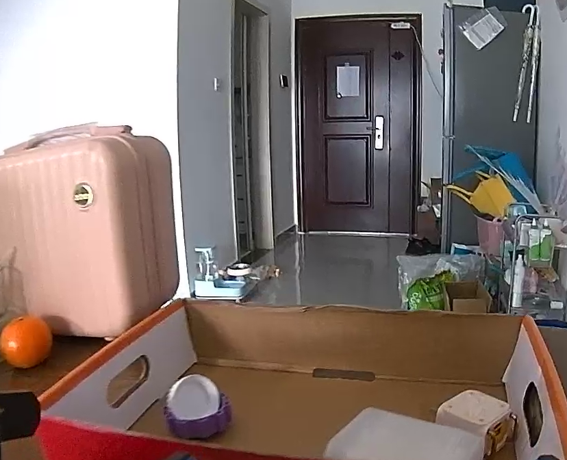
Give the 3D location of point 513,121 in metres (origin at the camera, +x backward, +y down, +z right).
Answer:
(-2.766, -0.694, 1.318)

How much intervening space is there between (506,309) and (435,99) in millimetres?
2984

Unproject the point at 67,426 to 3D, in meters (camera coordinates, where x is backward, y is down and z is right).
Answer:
(-0.275, 0.111, -0.136)

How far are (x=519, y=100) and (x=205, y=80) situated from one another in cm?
191.9

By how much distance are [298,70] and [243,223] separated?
178.6 cm

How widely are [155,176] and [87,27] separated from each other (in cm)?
283.6

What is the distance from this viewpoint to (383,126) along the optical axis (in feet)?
15.415

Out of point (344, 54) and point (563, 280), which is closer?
point (563, 280)

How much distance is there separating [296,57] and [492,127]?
251.4 cm

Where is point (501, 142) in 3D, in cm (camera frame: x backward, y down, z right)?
(-281.3, -56.6, 125.7)

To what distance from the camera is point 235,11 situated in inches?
143.45

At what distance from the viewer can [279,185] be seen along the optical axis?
4596 mm

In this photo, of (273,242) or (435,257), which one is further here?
(273,242)

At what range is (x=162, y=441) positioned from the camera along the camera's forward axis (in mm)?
252

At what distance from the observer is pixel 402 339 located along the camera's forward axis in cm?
44.0

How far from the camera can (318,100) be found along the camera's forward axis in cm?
483.2

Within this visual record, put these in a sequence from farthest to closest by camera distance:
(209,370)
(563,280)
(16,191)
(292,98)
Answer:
(292,98) → (563,280) → (16,191) → (209,370)

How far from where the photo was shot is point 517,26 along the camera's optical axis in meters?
2.634

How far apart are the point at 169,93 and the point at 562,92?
206.4 centimetres

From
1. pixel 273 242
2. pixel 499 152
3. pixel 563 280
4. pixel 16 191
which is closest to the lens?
pixel 16 191

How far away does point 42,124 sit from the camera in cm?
310.9

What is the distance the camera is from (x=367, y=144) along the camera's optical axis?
4768 millimetres

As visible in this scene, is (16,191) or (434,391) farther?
(16,191)
